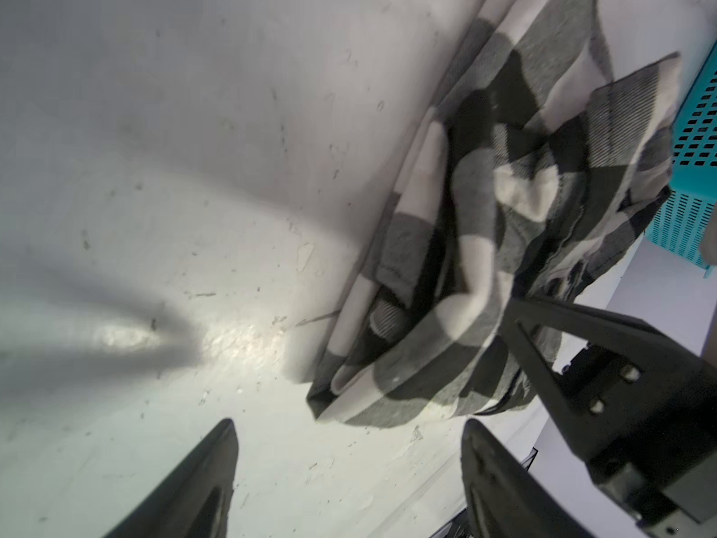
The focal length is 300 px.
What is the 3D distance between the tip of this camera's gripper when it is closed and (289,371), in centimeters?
5.0

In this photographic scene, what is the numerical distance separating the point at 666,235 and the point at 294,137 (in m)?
0.720

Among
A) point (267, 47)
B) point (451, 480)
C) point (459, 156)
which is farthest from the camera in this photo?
point (451, 480)

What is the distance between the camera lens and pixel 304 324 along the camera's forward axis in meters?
0.130

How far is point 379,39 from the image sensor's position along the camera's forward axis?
0.103m

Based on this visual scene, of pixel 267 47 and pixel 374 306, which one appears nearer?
pixel 267 47

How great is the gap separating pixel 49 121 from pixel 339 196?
0.080m

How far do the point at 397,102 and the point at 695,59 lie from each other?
0.505 metres

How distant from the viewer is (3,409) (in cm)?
7.7

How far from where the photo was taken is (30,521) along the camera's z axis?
0.296 feet

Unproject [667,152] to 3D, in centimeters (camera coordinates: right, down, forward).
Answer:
(17.2, -6.1, 16.9)

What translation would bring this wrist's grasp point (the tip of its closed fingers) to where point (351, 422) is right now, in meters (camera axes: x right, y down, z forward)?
(-0.001, 0.012, 0.036)

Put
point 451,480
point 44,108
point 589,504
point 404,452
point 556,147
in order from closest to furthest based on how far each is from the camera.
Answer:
point 44,108, point 556,147, point 404,452, point 451,480, point 589,504

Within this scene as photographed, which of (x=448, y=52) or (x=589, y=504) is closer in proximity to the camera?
(x=448, y=52)

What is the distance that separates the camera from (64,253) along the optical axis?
7.3cm

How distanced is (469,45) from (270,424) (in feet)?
0.565

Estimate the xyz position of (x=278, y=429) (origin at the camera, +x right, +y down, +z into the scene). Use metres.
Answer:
(-0.038, 0.071, 0.144)

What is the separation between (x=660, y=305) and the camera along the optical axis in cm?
62.6

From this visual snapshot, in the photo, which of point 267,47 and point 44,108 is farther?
point 267,47

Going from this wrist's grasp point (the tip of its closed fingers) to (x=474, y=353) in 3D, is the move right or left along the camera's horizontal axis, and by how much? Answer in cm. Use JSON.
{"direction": "right", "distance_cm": 4.6}

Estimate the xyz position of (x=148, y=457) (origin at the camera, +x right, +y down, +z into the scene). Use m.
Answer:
(-0.075, 0.063, 0.107)

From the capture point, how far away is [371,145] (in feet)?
0.384

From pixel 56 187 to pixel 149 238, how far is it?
0.021 meters

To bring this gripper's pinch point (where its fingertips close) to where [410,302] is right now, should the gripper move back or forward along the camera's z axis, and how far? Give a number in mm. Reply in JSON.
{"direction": "forward", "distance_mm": 23}

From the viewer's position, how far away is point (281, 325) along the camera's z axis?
12.3 centimetres

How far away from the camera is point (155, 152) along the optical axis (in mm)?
77

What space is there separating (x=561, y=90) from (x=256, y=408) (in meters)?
0.184
